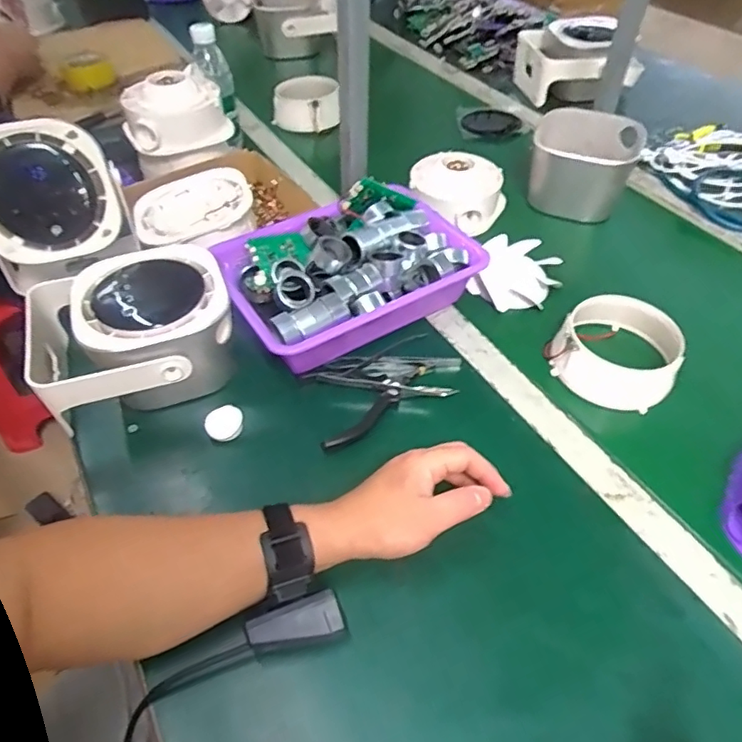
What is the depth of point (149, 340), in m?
0.522
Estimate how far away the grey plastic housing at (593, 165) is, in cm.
82.2
